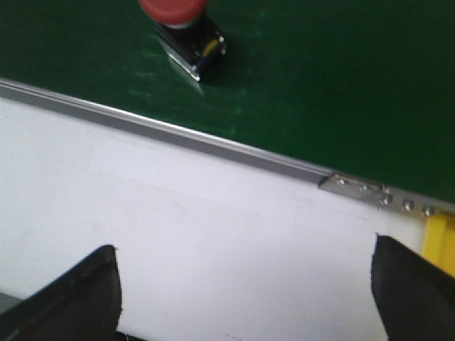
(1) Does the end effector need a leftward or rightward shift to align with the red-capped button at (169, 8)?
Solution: left
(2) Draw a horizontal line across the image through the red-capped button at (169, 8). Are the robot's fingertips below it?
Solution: yes
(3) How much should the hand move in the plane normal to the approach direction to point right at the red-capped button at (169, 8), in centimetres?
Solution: left by 4.2cm; up by 7.9cm
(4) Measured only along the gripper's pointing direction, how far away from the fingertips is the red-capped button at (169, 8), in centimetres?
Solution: 11.5cm
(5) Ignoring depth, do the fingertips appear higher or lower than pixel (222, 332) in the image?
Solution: higher
